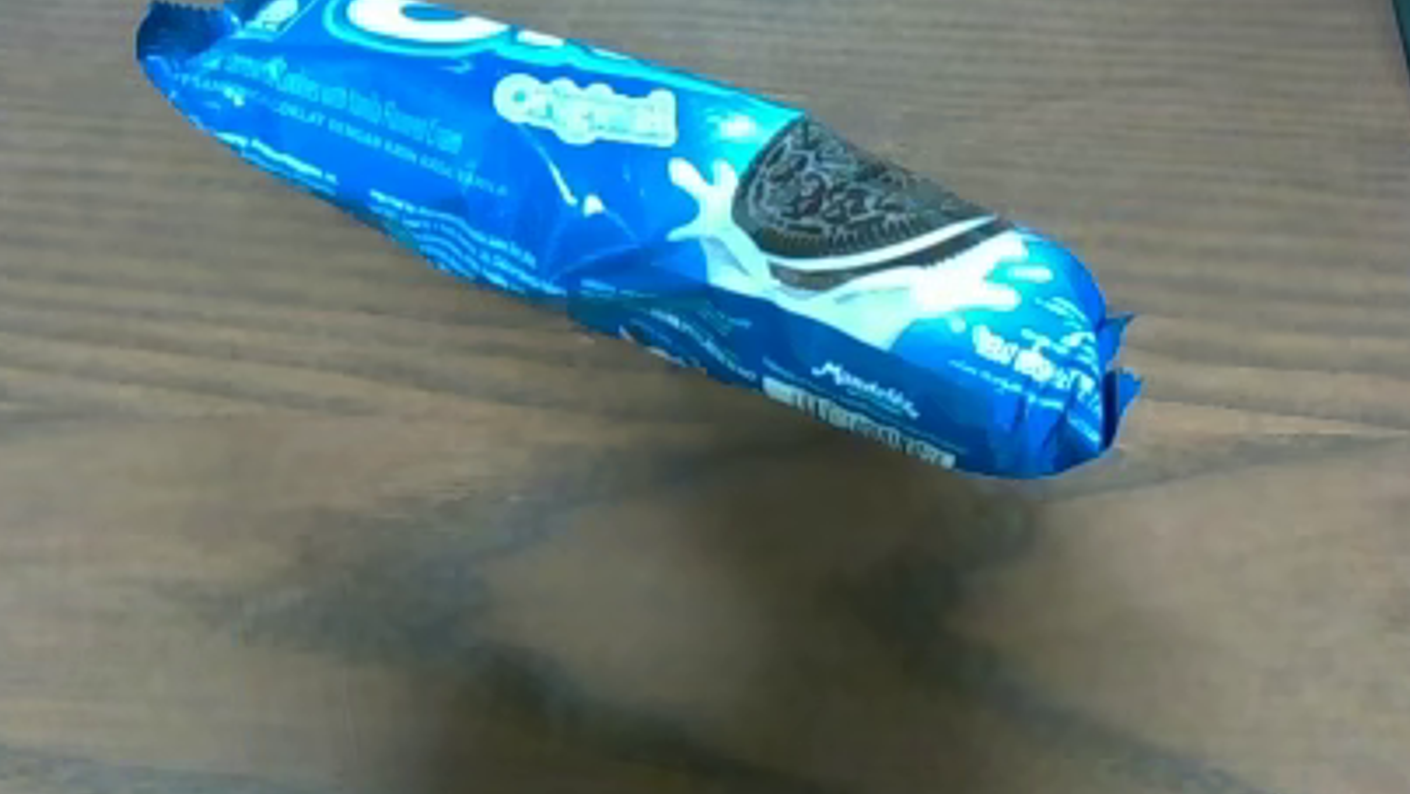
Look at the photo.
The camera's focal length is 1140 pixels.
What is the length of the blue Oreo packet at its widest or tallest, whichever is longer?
18.4 cm
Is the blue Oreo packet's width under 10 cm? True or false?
true
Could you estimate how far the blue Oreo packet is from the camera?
19.3 cm
